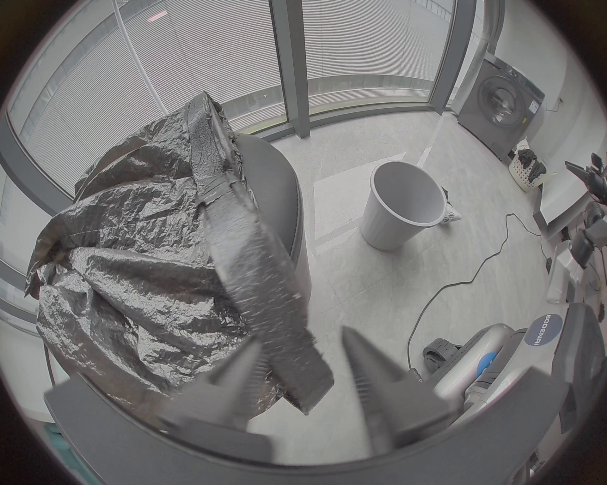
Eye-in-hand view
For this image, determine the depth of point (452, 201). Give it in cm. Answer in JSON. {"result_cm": 63.3}
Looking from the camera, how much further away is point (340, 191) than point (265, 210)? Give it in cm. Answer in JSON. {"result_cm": 55.9}
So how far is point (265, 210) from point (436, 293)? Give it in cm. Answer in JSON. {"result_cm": 66.4}
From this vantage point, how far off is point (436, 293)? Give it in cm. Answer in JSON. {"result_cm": 48.6}
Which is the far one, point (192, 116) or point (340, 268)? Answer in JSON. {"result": "point (340, 268)"}
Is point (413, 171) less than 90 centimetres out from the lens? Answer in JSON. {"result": true}
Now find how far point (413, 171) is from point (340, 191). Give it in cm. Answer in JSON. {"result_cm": 31.5}
